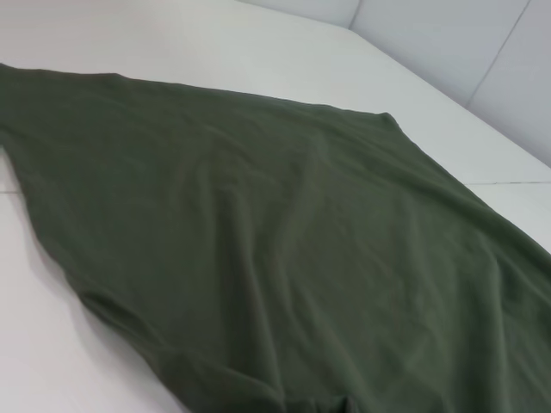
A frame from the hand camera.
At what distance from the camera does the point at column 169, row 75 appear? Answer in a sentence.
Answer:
Measured from the camera, the point at column 169, row 75 is 59.0 centimetres away.
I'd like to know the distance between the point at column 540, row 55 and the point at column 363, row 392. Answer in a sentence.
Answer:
The actual distance between the point at column 540, row 55 and the point at column 363, row 392 is close to 81.9 centimetres.
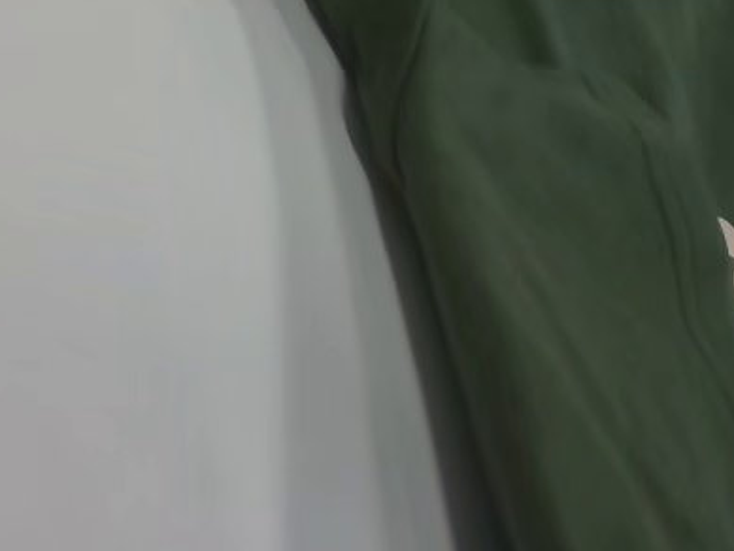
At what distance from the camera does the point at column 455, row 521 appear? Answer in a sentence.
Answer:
Measured from the camera, the point at column 455, row 521 is 21.8 centimetres away.
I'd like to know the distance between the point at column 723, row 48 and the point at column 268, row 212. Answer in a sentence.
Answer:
The actual distance between the point at column 723, row 48 and the point at column 268, row 212 is close to 22.0 centimetres.
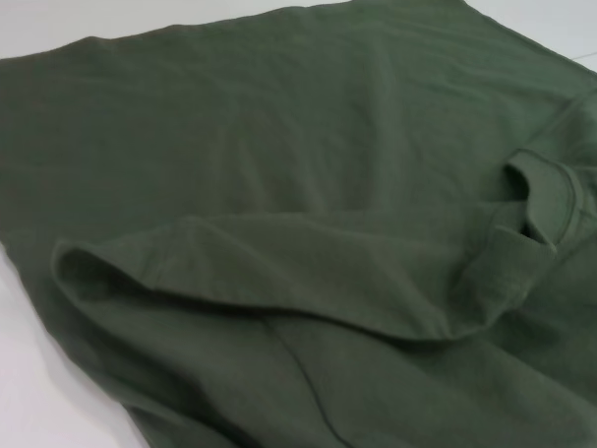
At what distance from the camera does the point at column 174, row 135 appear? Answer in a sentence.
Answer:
Measured from the camera, the point at column 174, row 135 is 37.5 centimetres away.
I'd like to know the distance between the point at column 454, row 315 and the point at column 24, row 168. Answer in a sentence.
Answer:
The actual distance between the point at column 454, row 315 and the point at column 24, row 168 is close to 24.1 centimetres.
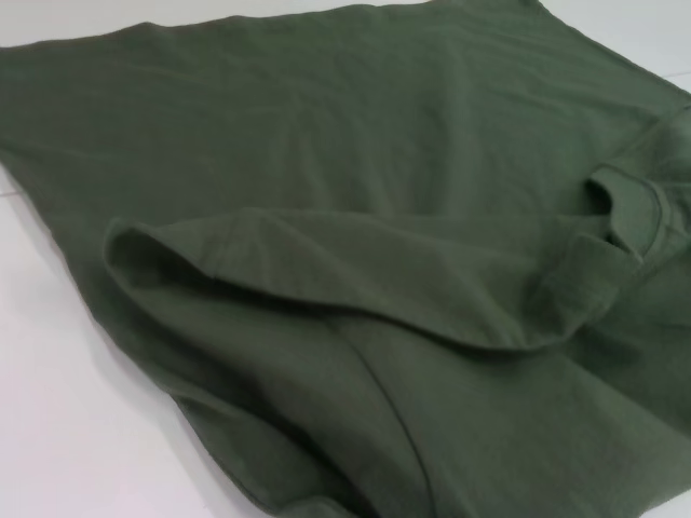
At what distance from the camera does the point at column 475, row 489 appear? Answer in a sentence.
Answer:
Measured from the camera, the point at column 475, row 489 is 23.0 centimetres away.
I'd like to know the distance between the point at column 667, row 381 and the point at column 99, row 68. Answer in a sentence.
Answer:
The actual distance between the point at column 667, row 381 and the point at column 99, row 68 is close to 35.4 centimetres.
